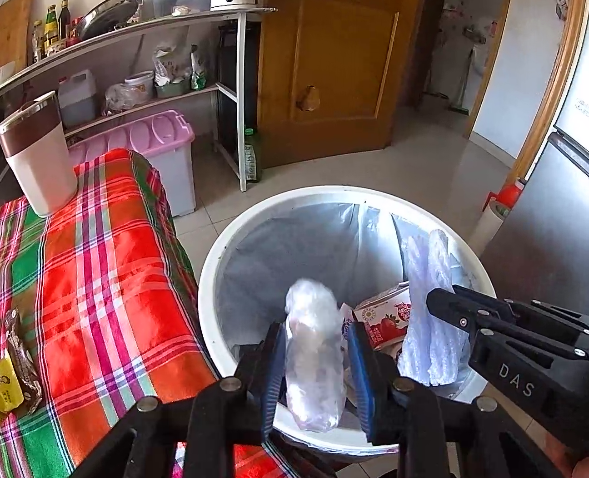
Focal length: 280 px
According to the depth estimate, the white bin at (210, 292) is 18.7 cm from the camera.
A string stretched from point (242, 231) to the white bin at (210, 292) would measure 6.8 cm.
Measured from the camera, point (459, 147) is 180.4 cm away.
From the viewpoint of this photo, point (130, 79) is 85.7 cm away.
